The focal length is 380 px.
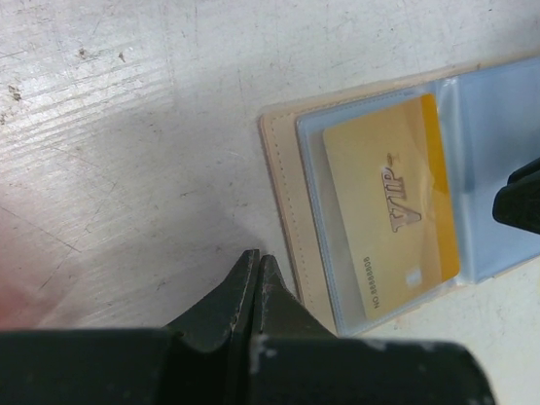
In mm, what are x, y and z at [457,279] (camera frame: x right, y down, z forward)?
(90, 37, 181)

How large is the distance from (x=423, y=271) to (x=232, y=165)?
97 mm

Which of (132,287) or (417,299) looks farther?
(417,299)

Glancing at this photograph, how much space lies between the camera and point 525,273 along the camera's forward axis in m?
0.204

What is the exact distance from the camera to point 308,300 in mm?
161

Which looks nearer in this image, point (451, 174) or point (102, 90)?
point (102, 90)

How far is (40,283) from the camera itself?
0.420 ft

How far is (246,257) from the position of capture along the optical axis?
0.136 meters

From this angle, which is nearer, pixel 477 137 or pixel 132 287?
pixel 132 287

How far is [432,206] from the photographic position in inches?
6.48

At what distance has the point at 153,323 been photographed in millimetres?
143

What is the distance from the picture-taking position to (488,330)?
203mm

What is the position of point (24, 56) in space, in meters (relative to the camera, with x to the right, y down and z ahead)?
(-0.074, -0.044, 0.117)

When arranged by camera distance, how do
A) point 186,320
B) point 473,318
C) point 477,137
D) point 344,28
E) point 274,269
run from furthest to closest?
1. point 473,318
2. point 477,137
3. point 344,28
4. point 274,269
5. point 186,320

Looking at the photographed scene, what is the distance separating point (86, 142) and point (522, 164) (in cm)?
18.7

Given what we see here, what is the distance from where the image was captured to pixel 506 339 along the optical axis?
20.9 centimetres

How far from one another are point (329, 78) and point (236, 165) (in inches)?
1.95

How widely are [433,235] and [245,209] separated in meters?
0.084

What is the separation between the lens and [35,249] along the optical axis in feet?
0.413

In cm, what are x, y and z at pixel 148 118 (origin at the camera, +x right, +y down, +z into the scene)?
(-4.1, -2.8, 13.1)

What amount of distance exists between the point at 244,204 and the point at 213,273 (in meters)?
0.029

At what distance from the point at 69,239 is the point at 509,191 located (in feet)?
0.522

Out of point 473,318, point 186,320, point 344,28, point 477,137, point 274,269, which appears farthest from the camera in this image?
point 473,318
